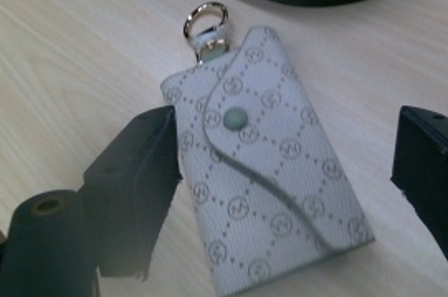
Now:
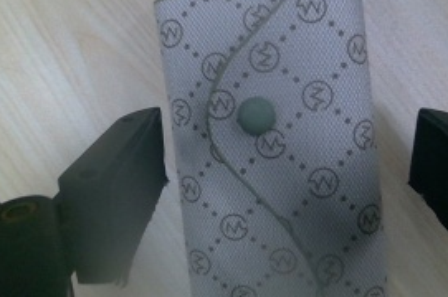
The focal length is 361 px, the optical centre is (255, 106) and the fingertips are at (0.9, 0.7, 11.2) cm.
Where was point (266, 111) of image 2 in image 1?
[241, 114]
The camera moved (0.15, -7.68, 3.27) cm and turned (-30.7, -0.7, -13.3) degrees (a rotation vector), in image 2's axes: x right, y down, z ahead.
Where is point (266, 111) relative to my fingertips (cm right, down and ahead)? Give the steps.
In image 1: (241, 114)
Lens distortion: small
Without the rotation = (241, 114) rotated by (30.7, 0.7, 13.3) degrees = (267, -99)
Parallax in y = -99 - 111 = -210 px
Pixels from centre = -99 - 106 = -205 px
Depth = (focal length · move down - pixels from centre · move ahead) / parallax = (361 · (-7.68) - (-205) · 3.27) / (-210) = (-2772.48 - (-670.35)) / (-210) = -2102.13 / (-210) = 10.0 cm
Right of the camera = (x - centre x) · depth / focal length = (266 - 255) · 10.0 / 361 = 0.3 cm
Down from the camera = (y - centre y) · depth / focal length = (111 - 106) · 10.0 / 361 = 0.1 cm
From the fingertips = (right, down, depth) - fingertips = (0.3, 0.1, 10.0) - (0.9, 0.7, 11.2) = (-0.6, -0.6, -1.2) cm
If I closed now, would that point be between the fingertips? yes
